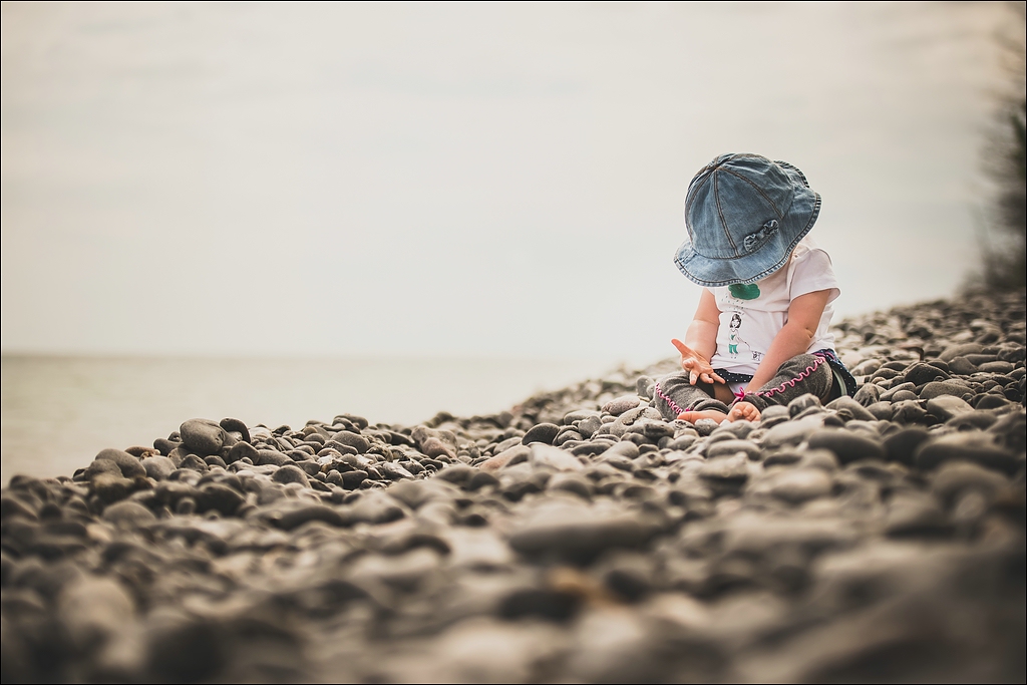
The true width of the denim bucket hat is 0.24 m.
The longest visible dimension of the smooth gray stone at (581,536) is 0.16 m.
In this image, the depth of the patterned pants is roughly 1.62 m.
